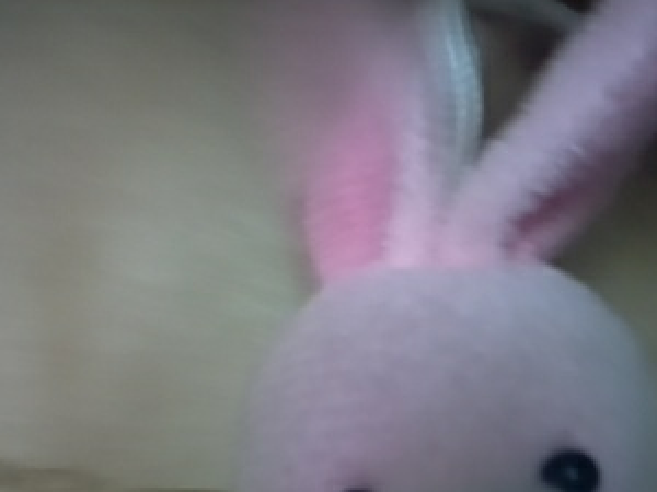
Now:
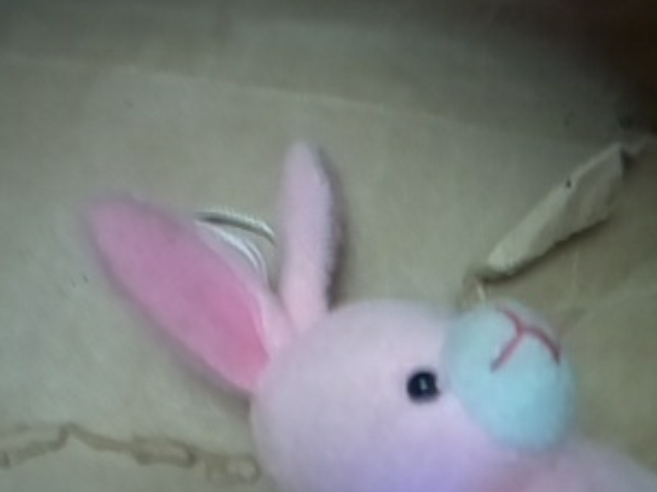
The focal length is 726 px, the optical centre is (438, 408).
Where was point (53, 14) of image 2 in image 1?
out of view
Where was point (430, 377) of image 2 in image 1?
moved
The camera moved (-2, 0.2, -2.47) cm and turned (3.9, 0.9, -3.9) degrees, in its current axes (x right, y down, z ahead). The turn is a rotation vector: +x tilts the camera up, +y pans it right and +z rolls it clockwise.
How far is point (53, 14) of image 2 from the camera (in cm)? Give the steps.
In image 1: out of view, so can't triangulate
Depth: about 11.1 cm
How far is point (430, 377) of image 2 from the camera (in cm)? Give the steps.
In image 1: it moved, so can't triangulate
Depth: about 9.1 cm
